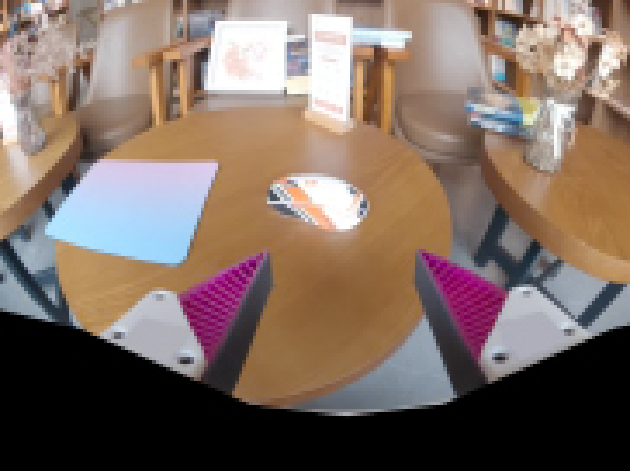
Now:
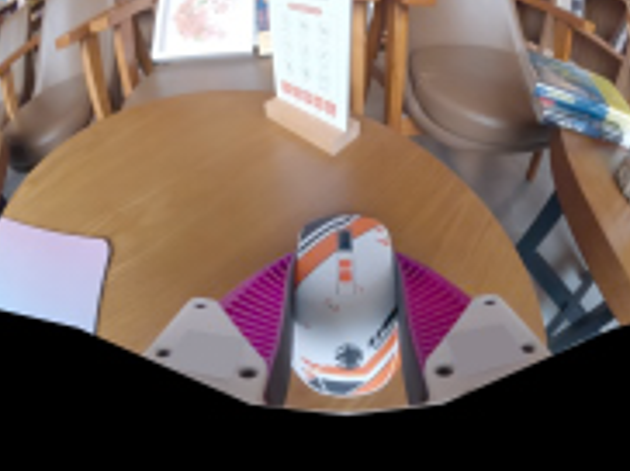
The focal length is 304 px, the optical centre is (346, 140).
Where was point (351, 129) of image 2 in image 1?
[350, 122]
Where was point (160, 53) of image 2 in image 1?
[212, 85]
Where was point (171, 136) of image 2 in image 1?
[246, 124]
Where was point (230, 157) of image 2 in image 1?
[285, 133]
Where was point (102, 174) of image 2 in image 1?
[201, 138]
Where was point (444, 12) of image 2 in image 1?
[426, 66]
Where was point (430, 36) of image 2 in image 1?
[415, 85]
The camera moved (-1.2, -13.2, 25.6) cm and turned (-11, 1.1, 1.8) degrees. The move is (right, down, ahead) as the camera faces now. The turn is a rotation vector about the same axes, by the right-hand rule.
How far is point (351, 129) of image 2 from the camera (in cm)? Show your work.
In image 1: (350, 122)
Lens distortion: small
Without the rotation = (350, 122) rotated by (11, -1.1, -1.8) degrees = (343, 62)
Parallax in y = 62 - 129 = -67 px
Pixels from centre = 62 - 140 = -78 px
Depth = (focal length · move down - pixels from centre · move ahead) / parallax = (304 · (-13.2) - (-78) · 25.6) / (-67) = (-4012.8 - (-1996.8)) / (-67) = -2016 / (-67) = 30.1 cm
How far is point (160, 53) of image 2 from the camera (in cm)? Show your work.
In image 1: (212, 85)
Lens distortion: too large to triangulate
Depth by eye ≈ 67.7 cm
